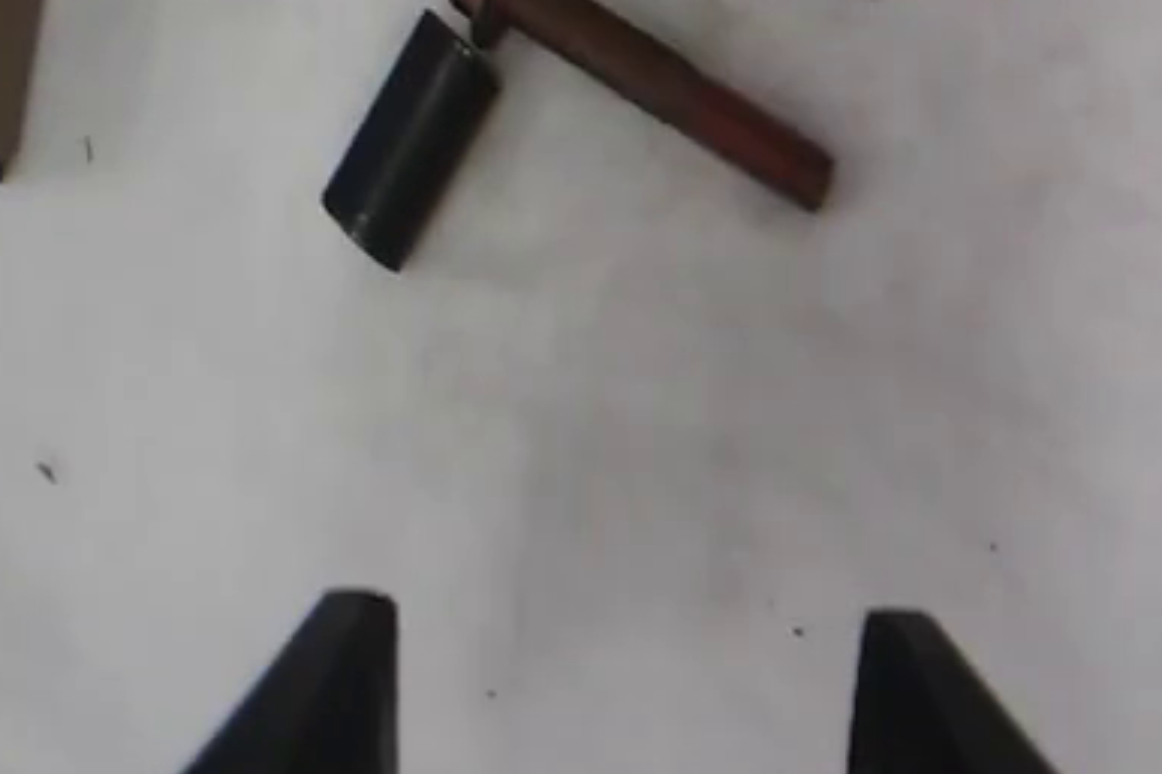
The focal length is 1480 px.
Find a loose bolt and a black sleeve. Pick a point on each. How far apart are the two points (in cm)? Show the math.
Loose bolt: pixel (636, 55), depth: about 21.7 cm
Black sleeve: pixel (407, 140), depth: about 22.7 cm
Gap across the image: about 3.7 cm
Depth gap = 22.7 - 21.7 = 1.0 cm
Total distance = sqrt(gap across the image^2 + depth gap^2) = sqrt(3.7^2 + 1.0^2) = 3.8 cm
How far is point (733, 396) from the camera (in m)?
0.222
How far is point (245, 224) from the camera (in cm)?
24.0
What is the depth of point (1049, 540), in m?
0.212
